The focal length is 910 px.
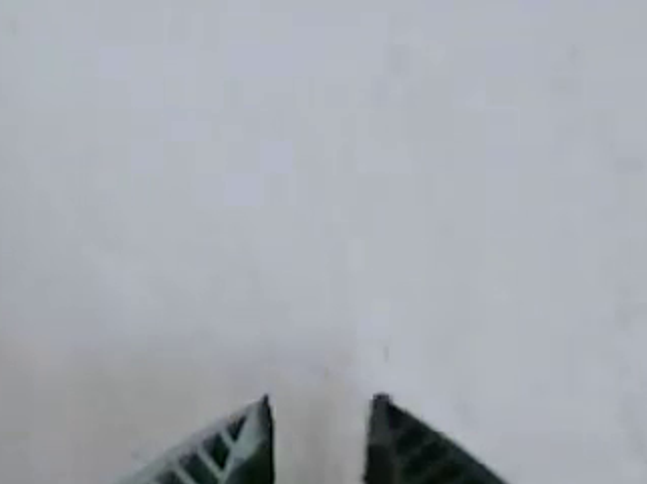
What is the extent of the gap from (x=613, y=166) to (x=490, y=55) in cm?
2.8

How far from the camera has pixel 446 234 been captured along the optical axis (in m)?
0.147

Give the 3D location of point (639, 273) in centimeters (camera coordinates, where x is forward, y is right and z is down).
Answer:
(14.3, 5.0, 0.5)

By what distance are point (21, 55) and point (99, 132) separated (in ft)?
0.070

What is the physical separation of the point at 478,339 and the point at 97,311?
6.2 centimetres

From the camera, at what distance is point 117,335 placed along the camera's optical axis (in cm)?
14.7

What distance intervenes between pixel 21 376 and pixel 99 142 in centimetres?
4.2

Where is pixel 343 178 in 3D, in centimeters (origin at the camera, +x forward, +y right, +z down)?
(15.1, 0.3, -1.1)

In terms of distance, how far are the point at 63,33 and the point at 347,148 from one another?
56 millimetres

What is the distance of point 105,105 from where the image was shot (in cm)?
15.9

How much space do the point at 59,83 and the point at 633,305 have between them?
0.340 feet

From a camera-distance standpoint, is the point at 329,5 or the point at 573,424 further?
the point at 329,5

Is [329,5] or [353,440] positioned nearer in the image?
[353,440]

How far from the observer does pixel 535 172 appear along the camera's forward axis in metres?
0.149

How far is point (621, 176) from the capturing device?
147 mm

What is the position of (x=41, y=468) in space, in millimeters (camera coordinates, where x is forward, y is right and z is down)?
(143, -45, 36)

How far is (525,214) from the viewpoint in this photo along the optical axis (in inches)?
5.79

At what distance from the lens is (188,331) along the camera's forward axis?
147 millimetres

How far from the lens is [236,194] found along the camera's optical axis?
15.2 cm

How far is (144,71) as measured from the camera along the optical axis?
0.160 m
